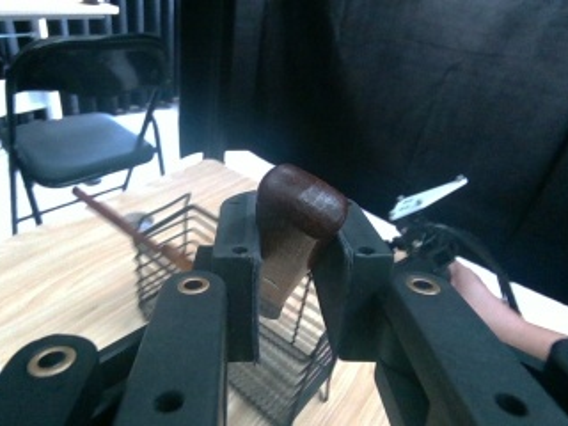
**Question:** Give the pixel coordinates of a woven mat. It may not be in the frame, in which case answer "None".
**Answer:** None

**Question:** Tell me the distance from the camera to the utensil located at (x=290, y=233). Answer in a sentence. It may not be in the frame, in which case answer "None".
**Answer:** The scene depth at the utensil located at (x=290, y=233) is 8.8 cm.

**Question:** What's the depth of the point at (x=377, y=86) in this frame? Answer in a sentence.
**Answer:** Along the camera's viewing axis, the point at (x=377, y=86) is 136.8 cm out.

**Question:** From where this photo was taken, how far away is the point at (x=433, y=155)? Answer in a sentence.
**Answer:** Seen from the camera, the point at (x=433, y=155) lies at a depth of 133.5 cm.

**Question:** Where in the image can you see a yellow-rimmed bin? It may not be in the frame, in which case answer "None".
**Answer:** None

